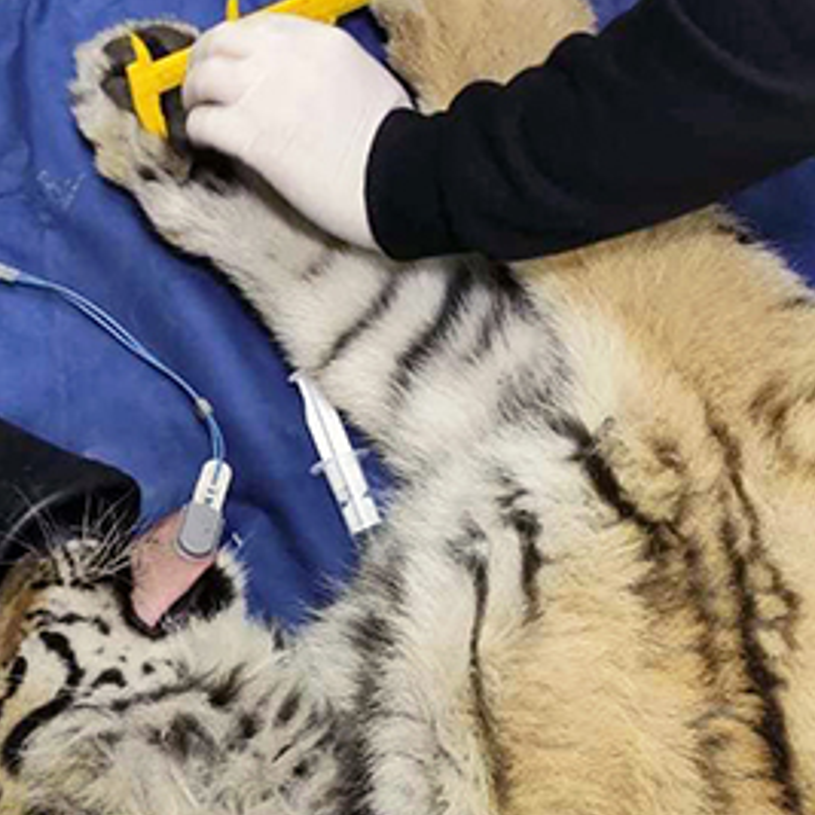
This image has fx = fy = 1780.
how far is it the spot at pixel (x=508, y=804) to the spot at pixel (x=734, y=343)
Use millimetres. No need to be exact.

282mm

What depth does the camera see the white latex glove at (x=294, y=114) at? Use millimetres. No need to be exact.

959mm

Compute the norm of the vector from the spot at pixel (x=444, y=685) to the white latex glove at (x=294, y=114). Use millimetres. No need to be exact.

319mm

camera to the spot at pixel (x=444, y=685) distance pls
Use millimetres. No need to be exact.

945mm

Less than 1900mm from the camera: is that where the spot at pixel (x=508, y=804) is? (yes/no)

yes

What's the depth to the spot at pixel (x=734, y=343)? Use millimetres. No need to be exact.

970mm

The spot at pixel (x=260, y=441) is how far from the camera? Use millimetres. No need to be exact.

1059mm

